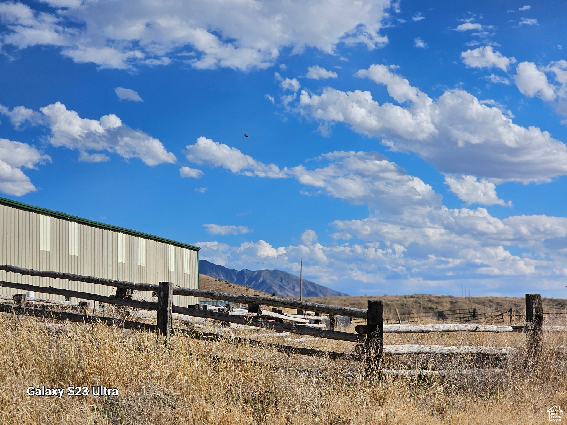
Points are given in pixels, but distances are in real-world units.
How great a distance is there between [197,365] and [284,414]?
5.62 ft

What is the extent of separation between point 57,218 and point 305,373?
62.7 feet

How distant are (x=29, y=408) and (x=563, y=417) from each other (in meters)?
6.48

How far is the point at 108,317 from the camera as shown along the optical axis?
31.3ft

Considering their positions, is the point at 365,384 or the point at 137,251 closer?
the point at 365,384

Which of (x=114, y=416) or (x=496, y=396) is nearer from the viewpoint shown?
(x=114, y=416)

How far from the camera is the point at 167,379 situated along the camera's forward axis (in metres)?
5.86

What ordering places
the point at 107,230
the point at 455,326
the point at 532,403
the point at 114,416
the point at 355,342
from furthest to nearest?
the point at 107,230 > the point at 455,326 > the point at 355,342 > the point at 532,403 > the point at 114,416

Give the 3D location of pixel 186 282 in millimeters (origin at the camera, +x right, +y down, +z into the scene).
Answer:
(-7320, 5310, 31906)

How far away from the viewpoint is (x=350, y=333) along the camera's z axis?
7.25 m

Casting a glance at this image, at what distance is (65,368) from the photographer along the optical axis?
599 cm

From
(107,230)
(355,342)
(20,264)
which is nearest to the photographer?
(355,342)

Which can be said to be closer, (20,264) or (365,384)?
(365,384)

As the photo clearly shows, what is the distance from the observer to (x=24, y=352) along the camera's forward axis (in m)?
6.20

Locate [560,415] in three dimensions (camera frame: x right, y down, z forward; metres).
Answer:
(3.69, 2.70, 5.62)

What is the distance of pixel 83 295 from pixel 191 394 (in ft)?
16.8

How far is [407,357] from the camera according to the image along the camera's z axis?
26.7 ft

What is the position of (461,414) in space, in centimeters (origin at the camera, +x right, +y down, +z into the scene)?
(222, 252, 525)

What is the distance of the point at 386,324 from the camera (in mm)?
7738

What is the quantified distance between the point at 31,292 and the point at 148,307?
12.5 metres

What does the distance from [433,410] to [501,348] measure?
3509 millimetres

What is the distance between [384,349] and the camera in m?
7.19

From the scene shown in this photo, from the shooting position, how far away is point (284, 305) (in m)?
7.99
